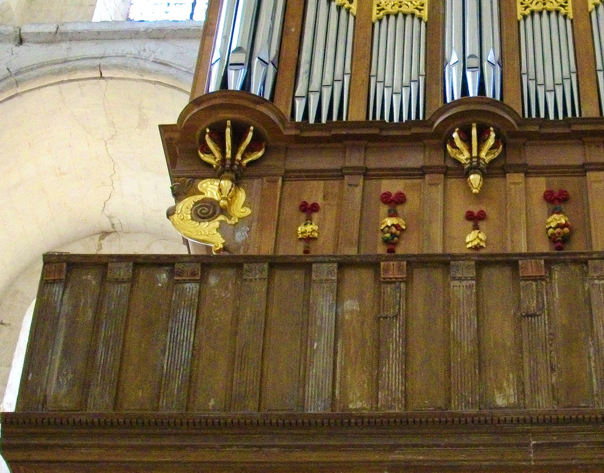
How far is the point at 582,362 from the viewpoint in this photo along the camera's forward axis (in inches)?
230

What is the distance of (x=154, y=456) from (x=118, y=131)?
21.1 feet

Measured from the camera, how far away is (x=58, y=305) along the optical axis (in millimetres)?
6273

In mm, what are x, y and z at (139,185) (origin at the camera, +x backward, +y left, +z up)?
(-12487, 1399, 442)

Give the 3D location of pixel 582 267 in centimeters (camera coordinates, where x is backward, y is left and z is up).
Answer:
(-613, -123, -14)

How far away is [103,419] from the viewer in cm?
591

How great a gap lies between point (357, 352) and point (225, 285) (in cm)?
68

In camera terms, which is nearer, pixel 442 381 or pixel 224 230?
pixel 442 381

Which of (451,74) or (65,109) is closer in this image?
(451,74)

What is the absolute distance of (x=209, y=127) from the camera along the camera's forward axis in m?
7.91

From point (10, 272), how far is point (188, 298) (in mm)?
6551

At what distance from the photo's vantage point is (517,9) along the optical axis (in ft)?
29.1

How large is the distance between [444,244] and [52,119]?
17.1 ft

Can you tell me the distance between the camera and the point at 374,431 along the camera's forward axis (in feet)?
19.0

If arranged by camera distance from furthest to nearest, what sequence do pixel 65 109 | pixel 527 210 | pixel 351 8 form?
1. pixel 65 109
2. pixel 351 8
3. pixel 527 210

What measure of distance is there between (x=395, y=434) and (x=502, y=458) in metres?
0.45

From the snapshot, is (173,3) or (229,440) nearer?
(229,440)

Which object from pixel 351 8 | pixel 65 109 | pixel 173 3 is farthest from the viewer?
pixel 173 3

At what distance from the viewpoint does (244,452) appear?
586 cm

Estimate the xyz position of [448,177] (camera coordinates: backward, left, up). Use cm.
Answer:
(-776, -81, 32)

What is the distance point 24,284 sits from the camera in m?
12.6

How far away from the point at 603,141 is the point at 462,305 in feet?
6.99

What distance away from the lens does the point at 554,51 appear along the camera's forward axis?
857 cm
